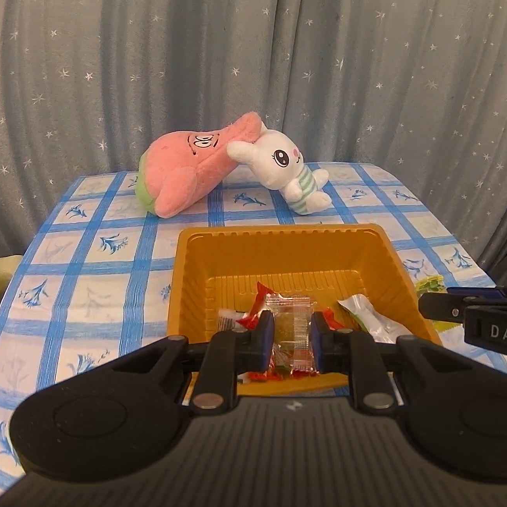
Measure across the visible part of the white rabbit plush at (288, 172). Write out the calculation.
True span ≈ 15.8 cm
Edge pixels: (254, 143), (328, 207)
Span in the image = √((328 − 254)² + (207 − 143)²) = 98 px
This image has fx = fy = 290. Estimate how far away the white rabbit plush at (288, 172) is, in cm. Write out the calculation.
Distance = focal length × true span ÷ span in the image = 290 × 15.8 ÷ 98 = 46.8 cm
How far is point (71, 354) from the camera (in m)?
0.253
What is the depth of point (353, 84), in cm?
65.2
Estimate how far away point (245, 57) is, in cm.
49.5
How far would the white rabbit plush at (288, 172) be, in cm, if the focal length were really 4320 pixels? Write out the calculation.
Distance = focal length × true span ÷ span in the image = 4320 × 15.8 ÷ 98 = 696.5 cm
